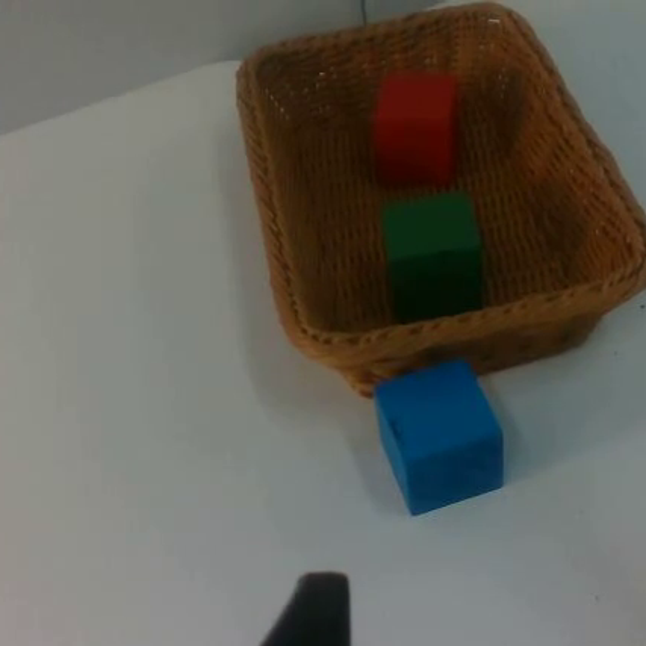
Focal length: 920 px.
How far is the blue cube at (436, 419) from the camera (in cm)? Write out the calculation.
Real size: about 6.6 cm
Edges: (420, 371), (462, 499)
Apparent size = sqrt((462 - 420)^2 + (499 - 371)^2) = 135 px
Distance = focal length * real size / apparent size = 920 * 6.6 / 135 = 45.0 cm
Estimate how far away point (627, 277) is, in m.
0.453
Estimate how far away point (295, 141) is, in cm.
63.4
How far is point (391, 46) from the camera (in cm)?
63.3
